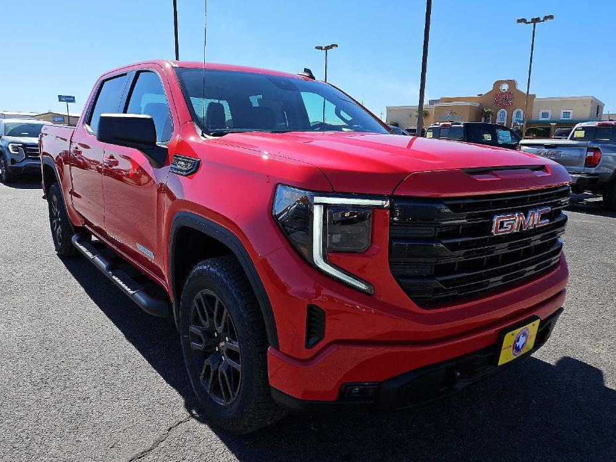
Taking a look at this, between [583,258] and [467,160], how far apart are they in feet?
15.7

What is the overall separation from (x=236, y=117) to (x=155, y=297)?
1239mm

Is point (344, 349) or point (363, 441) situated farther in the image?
point (363, 441)

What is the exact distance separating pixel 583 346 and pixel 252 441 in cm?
253

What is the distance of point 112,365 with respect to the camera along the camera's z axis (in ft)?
10.1

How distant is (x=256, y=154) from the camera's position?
2078mm

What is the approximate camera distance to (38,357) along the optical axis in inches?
124

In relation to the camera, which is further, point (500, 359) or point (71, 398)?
point (71, 398)

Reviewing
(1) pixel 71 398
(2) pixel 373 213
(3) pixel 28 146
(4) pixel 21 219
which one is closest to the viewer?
(2) pixel 373 213

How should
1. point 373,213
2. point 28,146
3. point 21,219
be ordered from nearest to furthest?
point 373,213 < point 21,219 < point 28,146

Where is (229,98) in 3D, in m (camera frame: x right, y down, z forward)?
(-0.49, -0.83, 3.03)

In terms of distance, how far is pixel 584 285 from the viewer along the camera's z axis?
482cm

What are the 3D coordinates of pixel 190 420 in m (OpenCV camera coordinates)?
(-0.61, 0.99, 2.50)

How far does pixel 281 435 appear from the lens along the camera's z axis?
237 cm

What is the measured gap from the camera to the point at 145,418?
251 cm

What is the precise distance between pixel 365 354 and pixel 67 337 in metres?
2.57

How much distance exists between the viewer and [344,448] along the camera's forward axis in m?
2.29

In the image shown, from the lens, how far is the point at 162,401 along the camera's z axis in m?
2.68

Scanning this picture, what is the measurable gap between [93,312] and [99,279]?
2.97 ft

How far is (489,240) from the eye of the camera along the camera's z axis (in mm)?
1978

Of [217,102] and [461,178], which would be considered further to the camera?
[217,102]

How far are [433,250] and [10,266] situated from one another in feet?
16.1

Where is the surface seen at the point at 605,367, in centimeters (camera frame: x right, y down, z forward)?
(196, 90, 312)
